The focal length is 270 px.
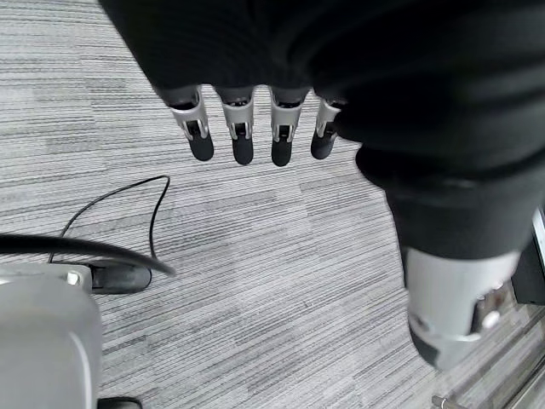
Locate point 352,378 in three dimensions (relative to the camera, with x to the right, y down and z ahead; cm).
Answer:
(20.6, 44.8, 75.5)

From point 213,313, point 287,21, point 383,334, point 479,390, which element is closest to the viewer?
point 287,21

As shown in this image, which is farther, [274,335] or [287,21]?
[274,335]

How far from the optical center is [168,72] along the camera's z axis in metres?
0.08

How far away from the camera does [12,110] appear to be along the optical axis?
522 millimetres

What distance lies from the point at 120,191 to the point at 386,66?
64.3 centimetres

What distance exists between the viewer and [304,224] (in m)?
0.76

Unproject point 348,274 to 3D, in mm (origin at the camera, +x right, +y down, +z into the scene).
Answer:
(210, 167, 806)

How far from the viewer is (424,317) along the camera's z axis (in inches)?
2.79

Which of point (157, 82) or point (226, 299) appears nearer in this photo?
point (157, 82)

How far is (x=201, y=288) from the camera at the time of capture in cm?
61.6

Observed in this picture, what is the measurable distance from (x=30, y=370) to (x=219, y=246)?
47.7 cm

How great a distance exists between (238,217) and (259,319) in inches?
10.27

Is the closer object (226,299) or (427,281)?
(427,281)

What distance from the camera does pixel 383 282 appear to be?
2.833 feet

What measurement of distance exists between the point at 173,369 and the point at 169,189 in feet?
1.28

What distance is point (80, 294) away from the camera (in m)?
0.22

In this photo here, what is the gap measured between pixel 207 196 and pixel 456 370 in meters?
1.05

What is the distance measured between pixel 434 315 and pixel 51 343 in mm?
237

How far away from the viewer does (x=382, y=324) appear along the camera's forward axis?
83.5cm

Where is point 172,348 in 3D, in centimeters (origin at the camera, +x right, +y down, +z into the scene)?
(-22.7, 27.6, 57.2)

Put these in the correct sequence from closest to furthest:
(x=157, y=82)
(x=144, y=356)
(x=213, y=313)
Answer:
(x=157, y=82) < (x=144, y=356) < (x=213, y=313)

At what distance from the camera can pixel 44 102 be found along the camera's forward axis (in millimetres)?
548
